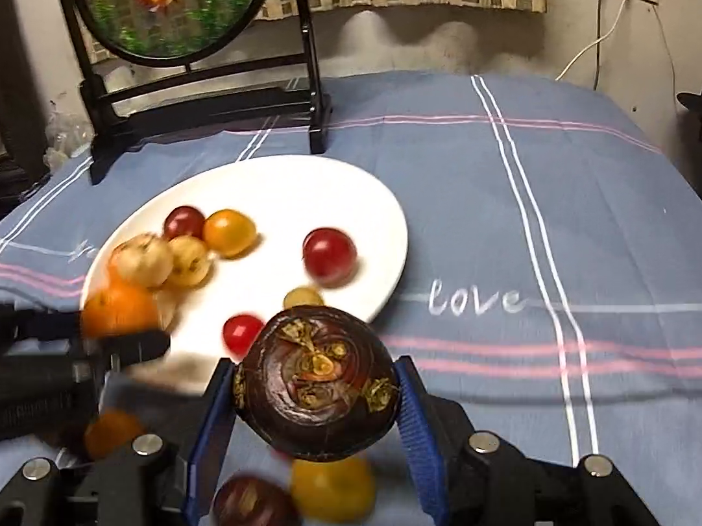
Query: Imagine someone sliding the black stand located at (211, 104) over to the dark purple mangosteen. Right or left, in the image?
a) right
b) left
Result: a
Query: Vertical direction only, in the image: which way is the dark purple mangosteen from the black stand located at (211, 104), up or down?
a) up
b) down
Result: b
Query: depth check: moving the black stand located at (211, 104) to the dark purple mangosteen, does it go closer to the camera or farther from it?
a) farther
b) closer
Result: b
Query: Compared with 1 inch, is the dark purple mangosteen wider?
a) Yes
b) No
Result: a
